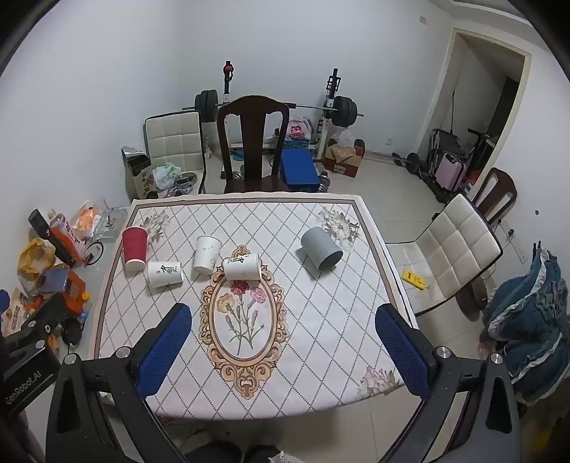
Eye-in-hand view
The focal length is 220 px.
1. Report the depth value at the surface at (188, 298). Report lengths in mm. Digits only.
518
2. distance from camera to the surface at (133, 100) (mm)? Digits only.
881
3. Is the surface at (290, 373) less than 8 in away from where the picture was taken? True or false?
False.
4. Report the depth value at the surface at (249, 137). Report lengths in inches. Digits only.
47.1
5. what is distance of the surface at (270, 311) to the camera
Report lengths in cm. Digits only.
52.5
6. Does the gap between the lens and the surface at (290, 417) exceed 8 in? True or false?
True.
